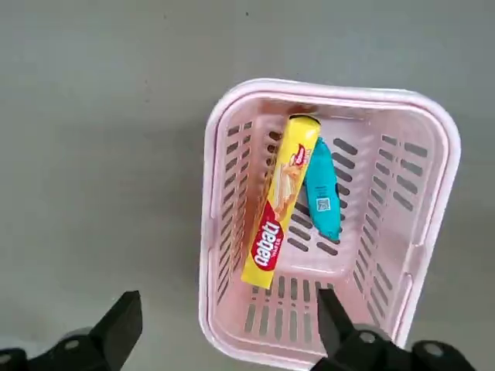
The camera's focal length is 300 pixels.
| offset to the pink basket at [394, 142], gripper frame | right by 162 mm / up by 82 mm / forward by 169 mm |
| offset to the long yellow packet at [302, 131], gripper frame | right by 60 mm / up by 92 mm / forward by 147 mm |
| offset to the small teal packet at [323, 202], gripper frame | right by 97 mm / up by 12 mm / forward by 204 mm |
